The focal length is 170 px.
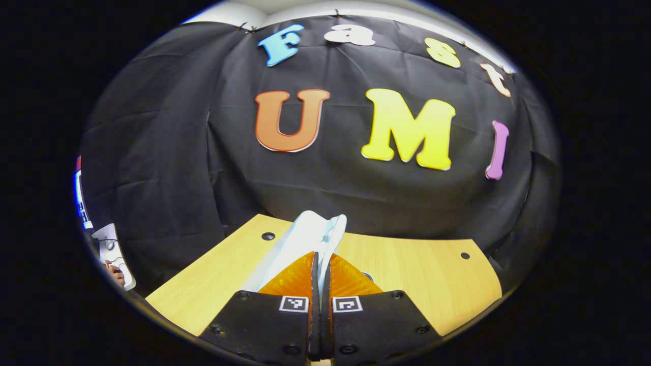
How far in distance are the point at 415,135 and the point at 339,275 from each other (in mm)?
536

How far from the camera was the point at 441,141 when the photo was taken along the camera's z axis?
43.9cm

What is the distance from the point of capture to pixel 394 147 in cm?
48.8

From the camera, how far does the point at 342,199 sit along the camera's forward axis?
0.59 meters

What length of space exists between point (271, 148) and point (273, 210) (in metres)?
0.30

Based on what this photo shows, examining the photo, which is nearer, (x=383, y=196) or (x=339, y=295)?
(x=339, y=295)

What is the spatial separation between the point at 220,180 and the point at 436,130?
938 mm

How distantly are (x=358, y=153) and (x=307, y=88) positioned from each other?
350mm

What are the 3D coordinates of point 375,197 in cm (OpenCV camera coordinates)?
(18.0, 4.4, 55.6)

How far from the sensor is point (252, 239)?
535 millimetres

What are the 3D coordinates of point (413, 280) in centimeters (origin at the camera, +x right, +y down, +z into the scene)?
(26.9, 31.9, 35.8)

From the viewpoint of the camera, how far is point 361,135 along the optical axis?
509mm

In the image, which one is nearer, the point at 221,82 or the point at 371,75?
the point at 371,75

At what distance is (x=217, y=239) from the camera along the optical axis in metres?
0.70

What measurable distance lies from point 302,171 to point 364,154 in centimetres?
23.7

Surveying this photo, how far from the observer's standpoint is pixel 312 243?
6.36 inches

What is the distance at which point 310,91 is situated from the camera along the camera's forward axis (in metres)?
0.51

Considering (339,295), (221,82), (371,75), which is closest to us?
(339,295)

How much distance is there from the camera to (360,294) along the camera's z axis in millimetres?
73

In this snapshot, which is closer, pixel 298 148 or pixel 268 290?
pixel 268 290

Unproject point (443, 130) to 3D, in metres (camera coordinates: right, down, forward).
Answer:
(0.419, -0.226, 0.425)

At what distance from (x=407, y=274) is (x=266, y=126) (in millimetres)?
780

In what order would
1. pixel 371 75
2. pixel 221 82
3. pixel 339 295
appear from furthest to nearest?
pixel 221 82 > pixel 371 75 > pixel 339 295
